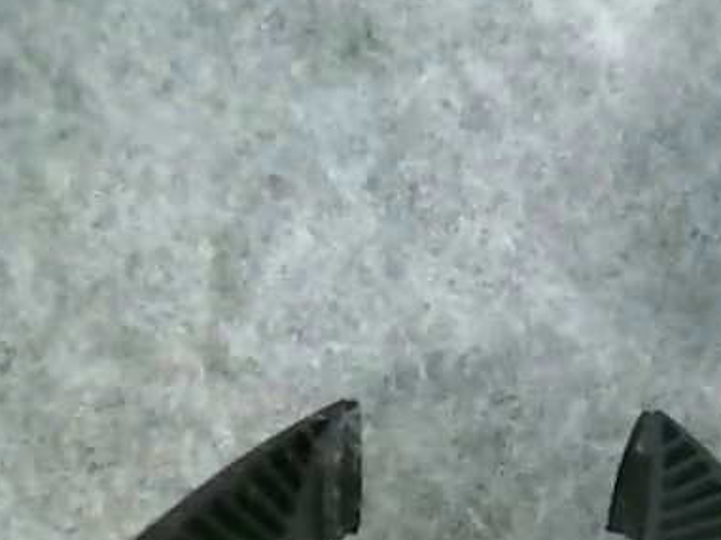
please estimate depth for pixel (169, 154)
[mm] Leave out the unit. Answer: 134
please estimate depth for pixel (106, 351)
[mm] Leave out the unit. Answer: 136
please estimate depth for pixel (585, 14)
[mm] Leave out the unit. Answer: 140
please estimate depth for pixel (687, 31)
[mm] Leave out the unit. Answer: 143
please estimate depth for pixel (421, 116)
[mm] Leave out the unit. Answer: 138
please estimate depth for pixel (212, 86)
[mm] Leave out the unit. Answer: 134
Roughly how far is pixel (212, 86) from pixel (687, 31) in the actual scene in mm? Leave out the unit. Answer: 79
